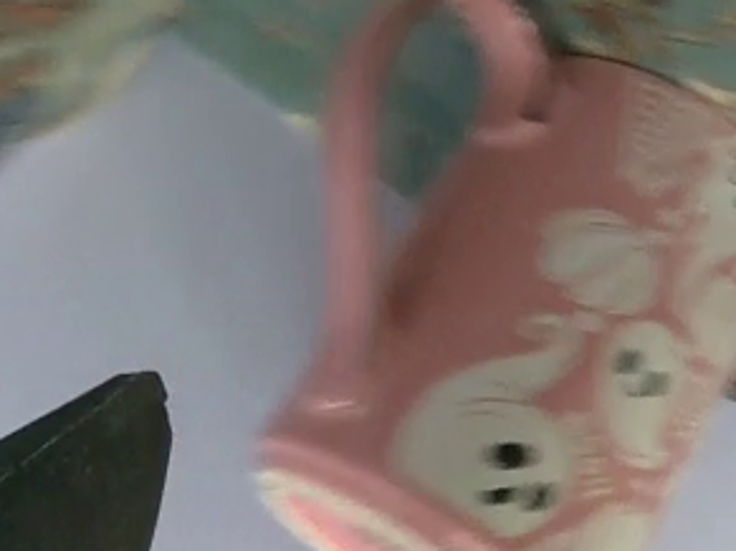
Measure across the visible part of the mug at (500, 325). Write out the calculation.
Physical size: about 8.8 cm
Edges: (327, 238), (702, 427)
Size in the image = sqrt((702 - 327)^2 + (427 - 238)^2) = 420 px
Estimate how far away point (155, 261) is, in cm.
30.7
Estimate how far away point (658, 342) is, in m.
0.226
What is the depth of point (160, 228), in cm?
31.1
